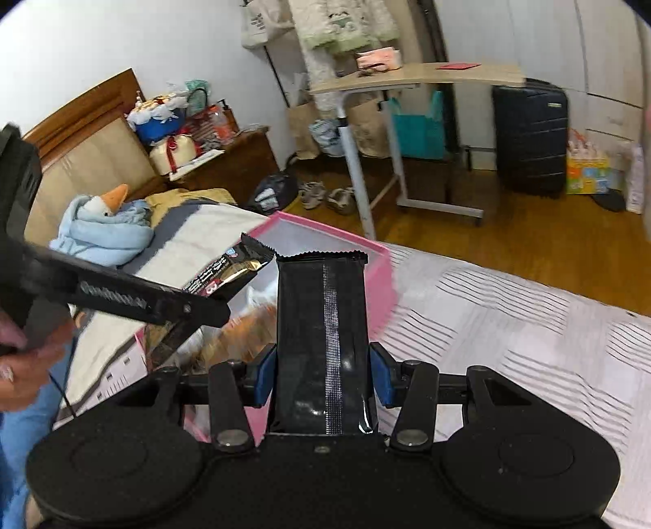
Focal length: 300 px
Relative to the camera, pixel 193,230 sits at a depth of 790 millimeters.
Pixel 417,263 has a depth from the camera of 467 millimeters.
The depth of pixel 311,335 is 128 millimeters.
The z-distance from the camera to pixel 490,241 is 1054 millimeters.
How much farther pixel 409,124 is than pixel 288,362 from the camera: 1039 millimeters.
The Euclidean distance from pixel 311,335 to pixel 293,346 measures 9 millimeters.
